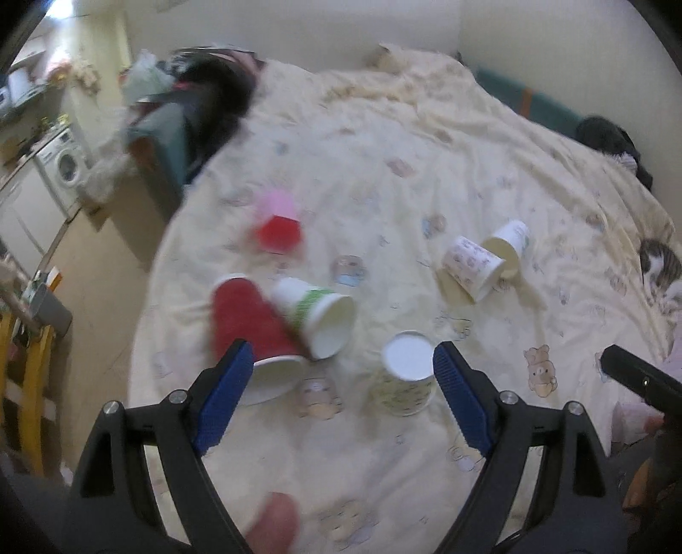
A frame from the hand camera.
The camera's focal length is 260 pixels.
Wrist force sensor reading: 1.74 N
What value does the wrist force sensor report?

1.74 N

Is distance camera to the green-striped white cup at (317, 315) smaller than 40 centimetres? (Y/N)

Y.

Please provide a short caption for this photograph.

Assorted cups on a patterned bed

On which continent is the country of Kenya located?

Kenya is located on the continent of Africa.

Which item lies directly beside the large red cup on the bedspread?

A white cup with a green band lies next to the large red cup.

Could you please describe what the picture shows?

A dark gripper with blue pads is positioned above a bed with a cream cartoon-print cover, on which several cups are scattered, while a washing machine is visible in the background.

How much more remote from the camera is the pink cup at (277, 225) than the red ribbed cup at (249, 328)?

Just about 12 centimetres.

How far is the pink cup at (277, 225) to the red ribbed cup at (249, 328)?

I'd say 16 centimetres.

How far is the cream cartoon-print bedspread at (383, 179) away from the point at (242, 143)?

I get 35 centimetres.

